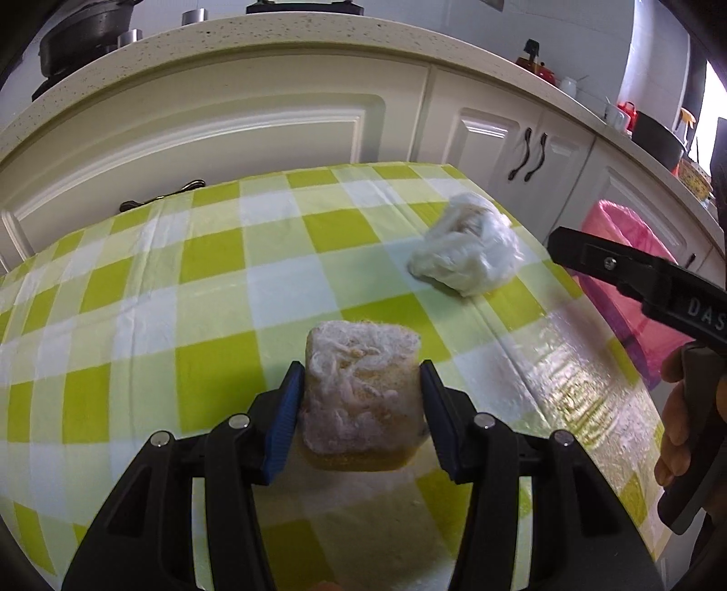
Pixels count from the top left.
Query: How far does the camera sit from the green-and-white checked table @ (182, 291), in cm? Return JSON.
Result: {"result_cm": 18.0}
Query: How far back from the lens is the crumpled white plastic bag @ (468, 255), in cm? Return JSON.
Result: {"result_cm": 16.7}
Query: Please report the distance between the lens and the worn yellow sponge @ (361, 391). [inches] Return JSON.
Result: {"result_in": 4.1}
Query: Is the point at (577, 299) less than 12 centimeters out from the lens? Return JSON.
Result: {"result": false}
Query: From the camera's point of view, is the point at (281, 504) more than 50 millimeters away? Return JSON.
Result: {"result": true}
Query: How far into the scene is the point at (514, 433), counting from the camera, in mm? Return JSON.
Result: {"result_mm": 67}
